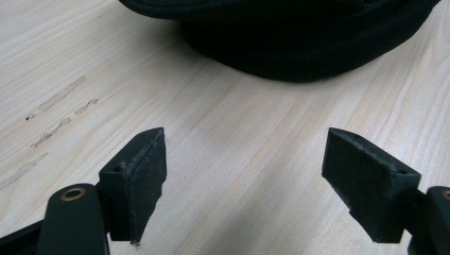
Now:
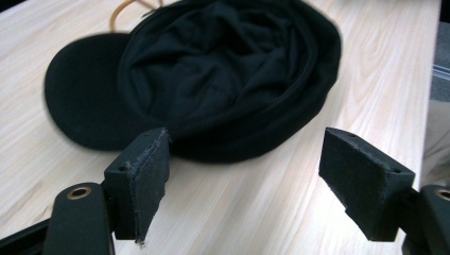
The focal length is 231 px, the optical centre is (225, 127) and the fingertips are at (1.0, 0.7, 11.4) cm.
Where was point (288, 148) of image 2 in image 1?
[364, 76]
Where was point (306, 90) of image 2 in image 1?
[407, 1]
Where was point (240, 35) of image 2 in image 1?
out of view
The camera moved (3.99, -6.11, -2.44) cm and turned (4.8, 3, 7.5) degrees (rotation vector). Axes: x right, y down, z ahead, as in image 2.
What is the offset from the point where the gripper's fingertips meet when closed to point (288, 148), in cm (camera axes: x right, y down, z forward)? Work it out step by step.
Match in image 1: (364, 76)
Lens distortion: small
Corrected for the turn = (364, 76) rotated by (-4.8, -3, -7.5) degrees = (340, 81)
Disparity in y = 81 - 148 = -67 px
Pixels from centre = 81 - 127 = -46 px
Depth = (focal length × move down - pixels from centre × move ahead) / disparity = (231 × (-6.11) - (-46) × (-2.44)) / (-67) = (-1411.41 - 112.24) / (-67) = -1523.65 / (-67) = 22.7 cm
Right of the camera = (x - centre x) × depth / focal length = (288 - 225) × 22.7 / 231 = 6.2 cm
Down from the camera = (y - centre y) × depth / focal length = (148 - 127) × 22.7 / 231 = 2.1 cm
From the fingertips = (right, down, depth) - fingertips = (6.2, 2.1, 22.7) - (1.0, 0.7, 11.4) = (5.2, 1.4, 11.3) cm
Is that point where the fingertips would close? no
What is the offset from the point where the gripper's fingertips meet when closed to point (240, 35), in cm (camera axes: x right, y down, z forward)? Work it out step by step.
Match in image 1: out of view, so can't triangulate
Estimated depth ≈ 25.5 cm
Right of the camera = (x - centre x) × depth / focal length = (240 - 225) × 25.5 / 231 = 1.7 cm
Down from the camera = (y - centre y) × depth / focal length = (35 - 127) × 25.5 / 231 = -10.2 cm
From the fingertips = (right, down, depth) - fingertips = (1.7, -10.2, 25.5) - (1.0, 0.7, 11.4) = (0.7, -10.9, 14.1) cm
Is that point where the fingertips would close? no
